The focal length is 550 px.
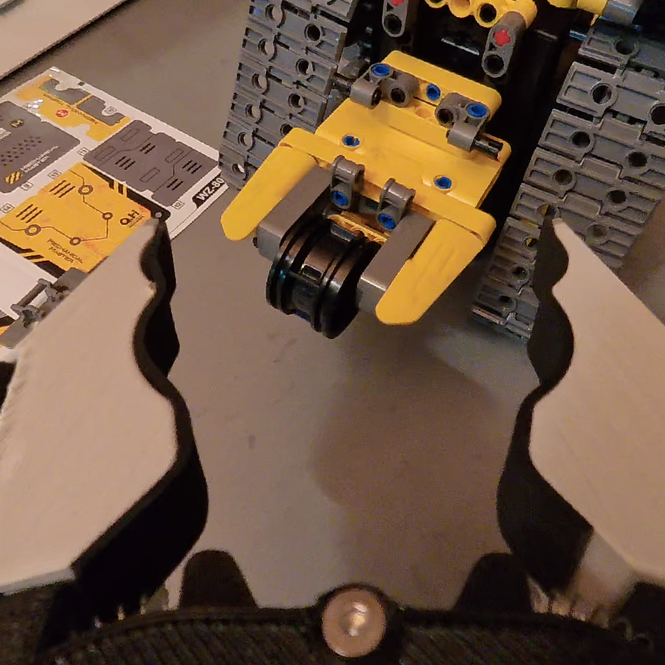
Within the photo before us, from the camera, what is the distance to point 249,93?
194 mm

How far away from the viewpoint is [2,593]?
6.4 cm

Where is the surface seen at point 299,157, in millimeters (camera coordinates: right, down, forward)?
(-9, -53, 158)

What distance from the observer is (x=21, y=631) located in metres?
0.06

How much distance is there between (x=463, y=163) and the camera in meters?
0.16

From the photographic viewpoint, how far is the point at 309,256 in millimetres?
145

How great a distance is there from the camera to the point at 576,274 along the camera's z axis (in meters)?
0.10

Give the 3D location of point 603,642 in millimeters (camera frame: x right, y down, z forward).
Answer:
(25, 28, 53)

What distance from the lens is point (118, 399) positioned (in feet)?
0.28

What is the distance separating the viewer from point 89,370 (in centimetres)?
8.9

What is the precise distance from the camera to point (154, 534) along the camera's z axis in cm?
7.1
